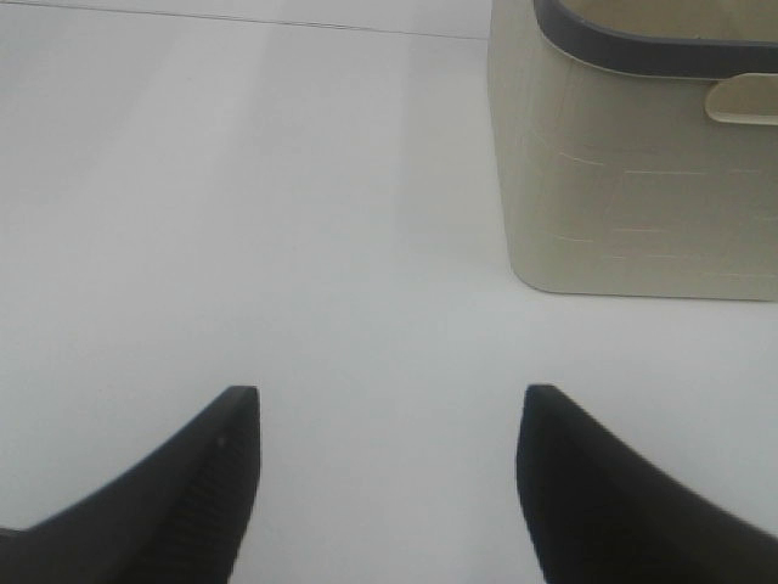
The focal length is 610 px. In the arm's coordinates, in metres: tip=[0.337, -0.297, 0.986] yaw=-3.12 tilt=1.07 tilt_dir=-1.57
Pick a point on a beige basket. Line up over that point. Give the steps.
Beige basket: pixel (633, 181)
Spot straight below the gripper: below the picture
Gap right in the picture ≈ 0.156 m
Gap up in the picture ≈ 0.220 m
Picture right, in the arm's axes = (cos(yaw), sin(yaw)) = (cos(-3.12), sin(-3.12)) = (-1.000, -0.022)
Picture up, in the arm's axes = (-sin(yaw), cos(yaw)) = (0.022, -1.000)
Move = gap right × picture right + gap up × picture up = 0.156 × (-1.000, -0.022) + 0.220 × (0.022, -1.000) = (-0.151, -0.223) m
Goal = tip + move = (0.337, -0.297) + (-0.151, -0.223) = (0.186, -0.520) m
Length of the move = √((-0.151)² + (-0.223)²) = 0.269 m
Lined up before moving (within 0.02 m)? 0.269 ≥ 0.02, so no
